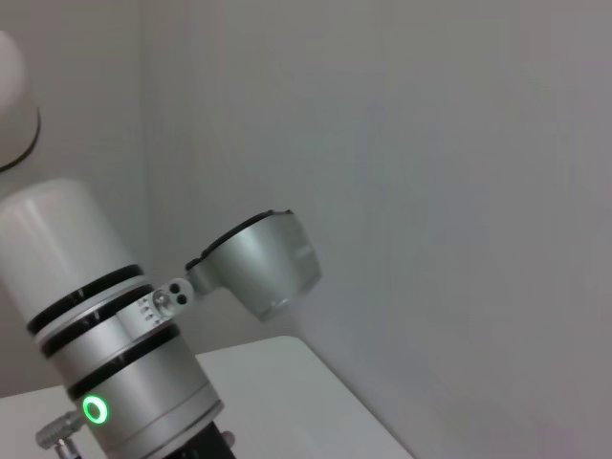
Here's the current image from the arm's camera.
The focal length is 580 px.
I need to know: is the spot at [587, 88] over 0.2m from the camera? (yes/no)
Yes.
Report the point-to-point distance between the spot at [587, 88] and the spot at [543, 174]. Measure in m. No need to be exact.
0.07m.
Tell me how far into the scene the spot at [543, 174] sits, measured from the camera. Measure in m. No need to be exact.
0.46m.
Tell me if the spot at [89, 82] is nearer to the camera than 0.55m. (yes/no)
No.
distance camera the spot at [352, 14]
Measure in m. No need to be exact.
0.64m.
